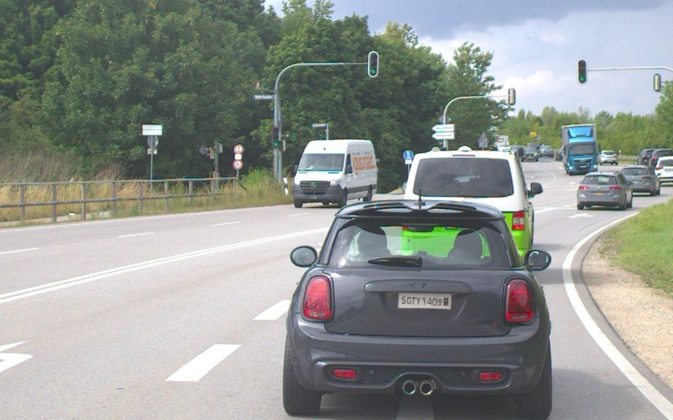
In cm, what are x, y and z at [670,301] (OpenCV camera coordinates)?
(429, 117, 2367)

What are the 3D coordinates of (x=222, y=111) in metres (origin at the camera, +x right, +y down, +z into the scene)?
(-4.88, -4.21, 79.55)

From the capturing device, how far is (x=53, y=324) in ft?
62.0

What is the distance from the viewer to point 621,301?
23838mm

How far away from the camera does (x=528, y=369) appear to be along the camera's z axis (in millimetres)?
11123

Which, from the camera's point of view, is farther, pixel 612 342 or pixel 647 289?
pixel 647 289

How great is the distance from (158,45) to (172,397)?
6582cm

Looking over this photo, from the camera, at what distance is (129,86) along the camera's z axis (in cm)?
7749

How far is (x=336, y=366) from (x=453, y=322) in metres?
0.75

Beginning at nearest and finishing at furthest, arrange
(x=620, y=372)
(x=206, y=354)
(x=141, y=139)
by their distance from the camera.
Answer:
(x=620, y=372)
(x=206, y=354)
(x=141, y=139)

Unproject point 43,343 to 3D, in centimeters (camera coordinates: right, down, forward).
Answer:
(-267, 121, 1684)

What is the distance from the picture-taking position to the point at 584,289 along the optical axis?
82.5 feet

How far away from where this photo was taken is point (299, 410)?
37.7ft

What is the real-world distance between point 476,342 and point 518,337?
26 centimetres

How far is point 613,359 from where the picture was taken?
52.6 feet

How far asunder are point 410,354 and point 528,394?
810 mm

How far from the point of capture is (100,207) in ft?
188

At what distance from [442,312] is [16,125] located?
65850 mm

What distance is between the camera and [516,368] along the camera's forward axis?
440 inches

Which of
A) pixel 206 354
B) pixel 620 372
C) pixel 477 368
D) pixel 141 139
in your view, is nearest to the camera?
pixel 477 368

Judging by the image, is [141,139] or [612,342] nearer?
[612,342]

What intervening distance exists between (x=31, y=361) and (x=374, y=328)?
4.81 m

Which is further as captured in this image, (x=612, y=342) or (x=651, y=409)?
(x=612, y=342)
